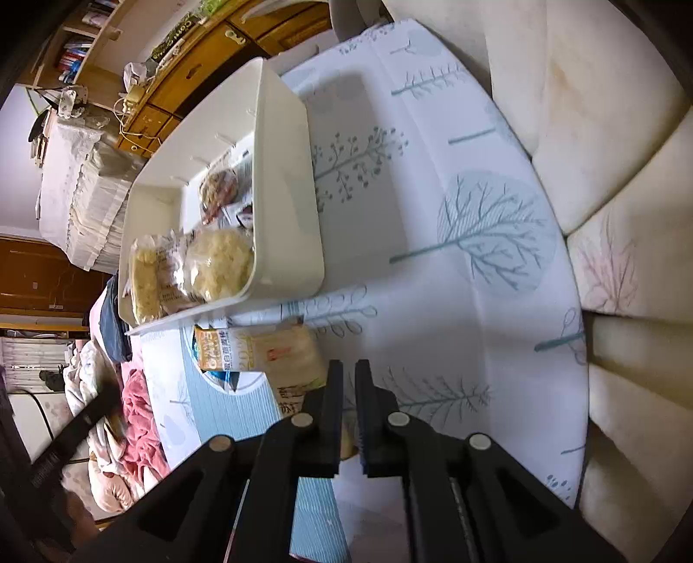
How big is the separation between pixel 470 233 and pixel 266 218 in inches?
5.39

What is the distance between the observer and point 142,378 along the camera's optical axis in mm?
687

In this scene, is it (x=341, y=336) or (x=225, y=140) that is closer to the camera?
(x=341, y=336)

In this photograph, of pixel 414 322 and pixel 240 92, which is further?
pixel 240 92

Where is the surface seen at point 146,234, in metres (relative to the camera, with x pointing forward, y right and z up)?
(0.322, -0.318, 0.102)

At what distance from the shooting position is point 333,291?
0.709 ft

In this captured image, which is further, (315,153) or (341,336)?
(315,153)

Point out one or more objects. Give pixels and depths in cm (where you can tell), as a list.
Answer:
- cream sofa (607, 129)
- orange-and-white bar (216, 348): 23.3 cm
- tan cracker packet (294, 359): 19.4 cm
- tree-print cloth (476, 216): 16.7 cm

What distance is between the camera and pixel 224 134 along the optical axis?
0.266 metres

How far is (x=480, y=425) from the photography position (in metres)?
0.158

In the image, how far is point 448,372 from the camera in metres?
0.173

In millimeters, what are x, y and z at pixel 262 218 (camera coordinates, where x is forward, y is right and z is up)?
(145, -50, 47)

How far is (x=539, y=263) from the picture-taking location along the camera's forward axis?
0.146 metres

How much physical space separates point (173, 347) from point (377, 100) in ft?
1.389

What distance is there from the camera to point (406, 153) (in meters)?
0.192

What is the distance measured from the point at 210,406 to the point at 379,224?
0.297 metres

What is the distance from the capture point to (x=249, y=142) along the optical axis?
0.916 ft

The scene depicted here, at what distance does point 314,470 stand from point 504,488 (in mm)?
52
